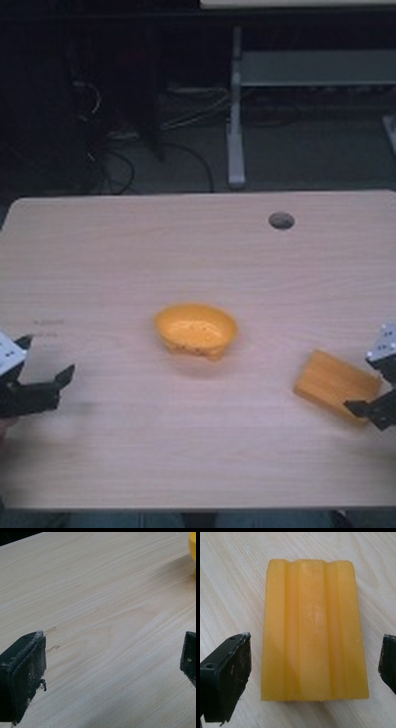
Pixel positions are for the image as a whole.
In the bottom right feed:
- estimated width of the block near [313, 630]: 3 in.
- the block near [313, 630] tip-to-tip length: 4 in.
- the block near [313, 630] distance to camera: 5 in.
